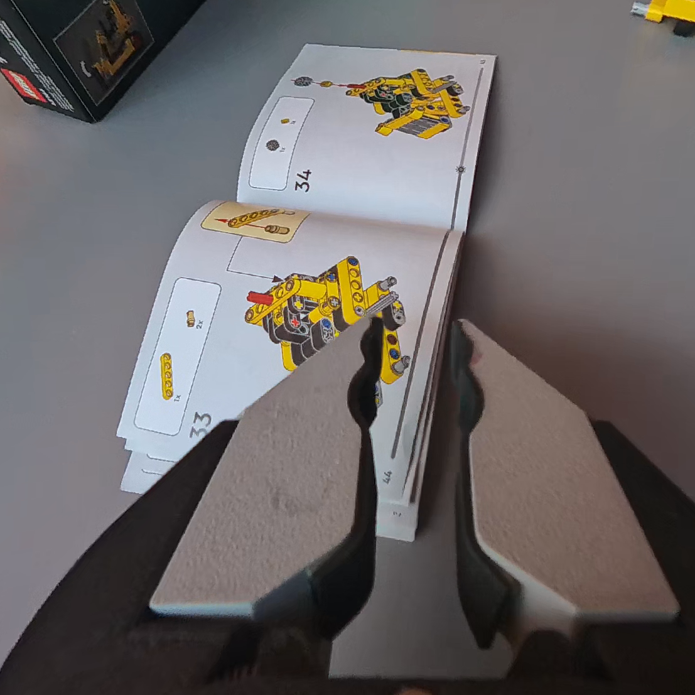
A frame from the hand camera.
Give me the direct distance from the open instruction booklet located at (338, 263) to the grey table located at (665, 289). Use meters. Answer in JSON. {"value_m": 0.124}
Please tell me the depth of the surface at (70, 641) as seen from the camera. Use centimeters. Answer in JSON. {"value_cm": 6.4}
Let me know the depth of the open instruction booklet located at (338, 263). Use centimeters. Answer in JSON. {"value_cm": 18.5}
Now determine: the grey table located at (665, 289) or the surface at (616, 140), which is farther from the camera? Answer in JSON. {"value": "surface at (616, 140)"}
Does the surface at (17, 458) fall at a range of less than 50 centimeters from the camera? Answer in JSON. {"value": true}
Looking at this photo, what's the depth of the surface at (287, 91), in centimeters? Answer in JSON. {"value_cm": 25.1}
